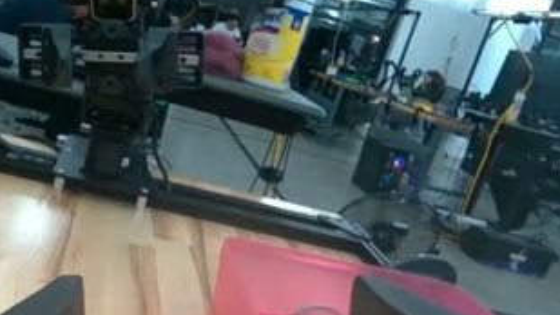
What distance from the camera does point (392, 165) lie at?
5.03 metres

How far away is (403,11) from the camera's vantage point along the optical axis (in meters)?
5.57

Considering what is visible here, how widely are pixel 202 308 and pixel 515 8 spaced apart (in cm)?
564.2

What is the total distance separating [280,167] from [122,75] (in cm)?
92.4

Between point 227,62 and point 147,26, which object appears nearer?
point 147,26

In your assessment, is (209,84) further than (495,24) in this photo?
No

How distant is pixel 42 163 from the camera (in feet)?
2.31

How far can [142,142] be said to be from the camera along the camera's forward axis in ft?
2.45

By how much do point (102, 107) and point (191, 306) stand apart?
0.30m

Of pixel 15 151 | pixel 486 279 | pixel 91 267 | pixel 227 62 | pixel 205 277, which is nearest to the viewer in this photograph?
pixel 91 267

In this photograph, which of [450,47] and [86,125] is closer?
[86,125]

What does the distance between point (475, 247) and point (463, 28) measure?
7.237 feet

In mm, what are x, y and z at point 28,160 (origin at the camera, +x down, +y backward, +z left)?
(2, -692, 314)

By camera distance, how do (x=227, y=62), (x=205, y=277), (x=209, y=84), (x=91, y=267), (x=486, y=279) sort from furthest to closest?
(x=486, y=279) → (x=227, y=62) → (x=209, y=84) → (x=205, y=277) → (x=91, y=267)

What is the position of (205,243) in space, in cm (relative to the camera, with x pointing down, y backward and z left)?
(10.1, -68.4, 8.9)

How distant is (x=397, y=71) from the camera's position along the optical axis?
5.44 meters

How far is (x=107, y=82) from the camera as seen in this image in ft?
1.93

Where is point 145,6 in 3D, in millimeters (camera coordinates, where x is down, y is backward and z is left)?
(-155, -596, 138)

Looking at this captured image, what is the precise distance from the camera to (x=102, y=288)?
1.621 ft

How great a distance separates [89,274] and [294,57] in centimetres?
79.7

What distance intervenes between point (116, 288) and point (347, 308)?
225 millimetres

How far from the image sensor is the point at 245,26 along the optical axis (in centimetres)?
126.8

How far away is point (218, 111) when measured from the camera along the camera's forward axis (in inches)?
42.25
